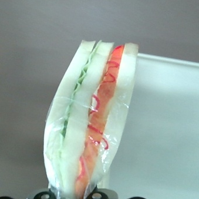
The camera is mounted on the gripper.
> Range to point (54,151)? Round it.
12 cm
> Using depth, how far is the sandwich @ (90,123) from point (115,83)? Round it.
3 cm
> Please tell me the depth of the sandwich @ (90,123) as seen from the camera. Round it.
13 cm
> distance camera point (115,83)
Round it.
15 cm
> Let me know the depth of point (164,74). Round it.
27 cm
> How much distance separates the camera from point (50,60)? Round it.
28 cm
